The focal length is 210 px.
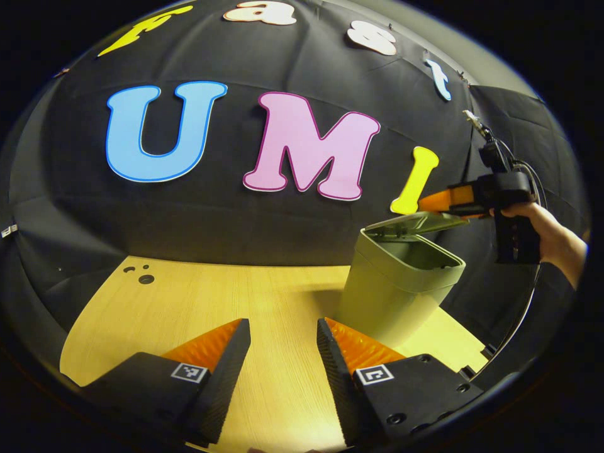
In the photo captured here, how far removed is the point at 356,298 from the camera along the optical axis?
41.3cm

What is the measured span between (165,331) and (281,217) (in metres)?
0.47

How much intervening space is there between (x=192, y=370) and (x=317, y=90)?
2.025ft

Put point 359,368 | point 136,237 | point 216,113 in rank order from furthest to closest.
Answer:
point 136,237
point 216,113
point 359,368

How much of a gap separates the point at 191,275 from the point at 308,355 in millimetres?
440

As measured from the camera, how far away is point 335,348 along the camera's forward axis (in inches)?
3.83

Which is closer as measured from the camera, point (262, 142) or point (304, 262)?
point (262, 142)

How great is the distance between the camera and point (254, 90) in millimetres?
376

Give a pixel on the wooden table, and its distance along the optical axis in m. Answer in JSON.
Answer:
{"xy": [207, 302], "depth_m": 0.461}

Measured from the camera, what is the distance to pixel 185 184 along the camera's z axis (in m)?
0.43

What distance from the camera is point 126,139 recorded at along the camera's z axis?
0.30 m

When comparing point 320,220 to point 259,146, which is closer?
point 259,146

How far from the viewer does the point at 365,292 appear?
0.38 meters

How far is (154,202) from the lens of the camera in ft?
1.42

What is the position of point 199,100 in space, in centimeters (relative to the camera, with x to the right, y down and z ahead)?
(-22.8, -34.1, 33.8)

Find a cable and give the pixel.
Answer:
(519, 319)

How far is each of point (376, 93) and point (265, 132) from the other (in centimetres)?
39.9

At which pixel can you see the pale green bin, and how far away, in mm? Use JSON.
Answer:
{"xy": [399, 286], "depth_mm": 295}

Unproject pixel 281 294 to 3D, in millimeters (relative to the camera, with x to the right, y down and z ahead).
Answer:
(-57, 228, 561)

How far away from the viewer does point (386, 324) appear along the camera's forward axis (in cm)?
32.5
